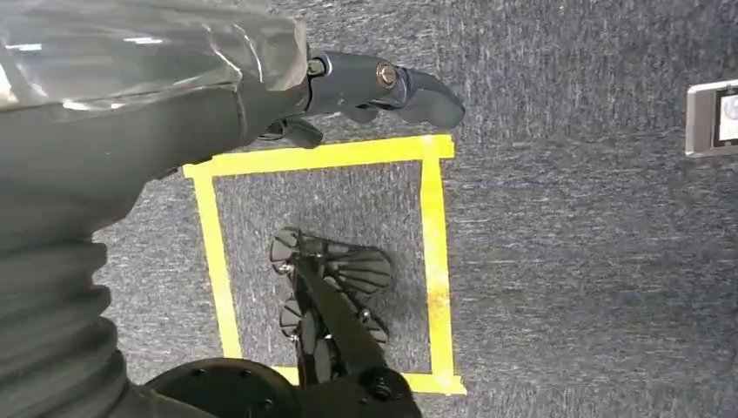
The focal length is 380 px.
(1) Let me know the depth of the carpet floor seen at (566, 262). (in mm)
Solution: 534 mm
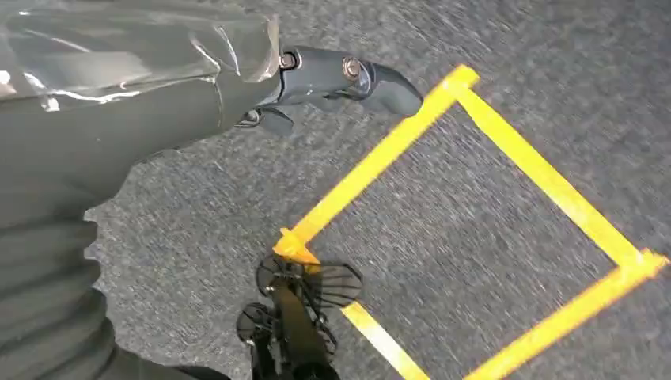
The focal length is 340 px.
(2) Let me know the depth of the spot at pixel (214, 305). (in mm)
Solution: 570 mm
